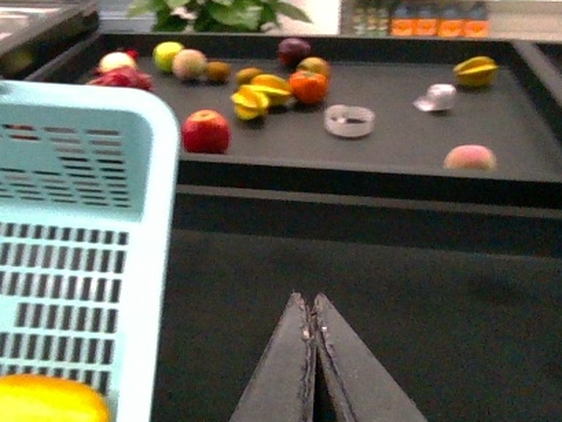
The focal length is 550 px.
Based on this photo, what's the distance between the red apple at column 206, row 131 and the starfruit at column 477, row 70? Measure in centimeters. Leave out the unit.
69.5
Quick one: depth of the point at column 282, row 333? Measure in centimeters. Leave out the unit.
8.6
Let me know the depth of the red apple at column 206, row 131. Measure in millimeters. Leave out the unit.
1002
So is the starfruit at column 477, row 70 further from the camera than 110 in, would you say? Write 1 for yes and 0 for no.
0
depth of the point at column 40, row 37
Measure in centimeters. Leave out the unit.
122.5
